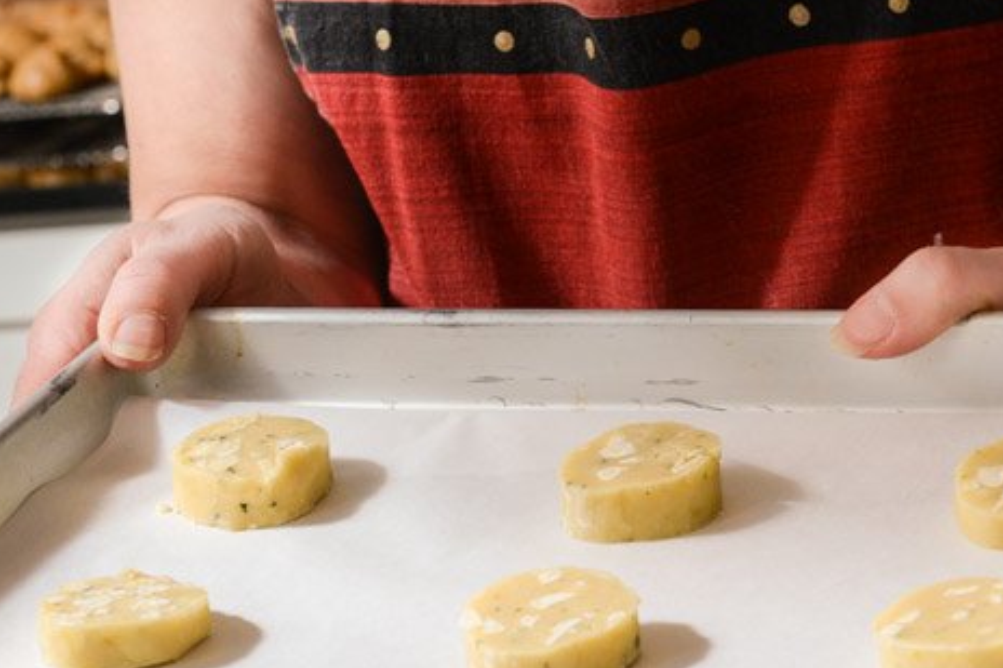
the raw cookie dough slice near [550, 632] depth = 107 cm
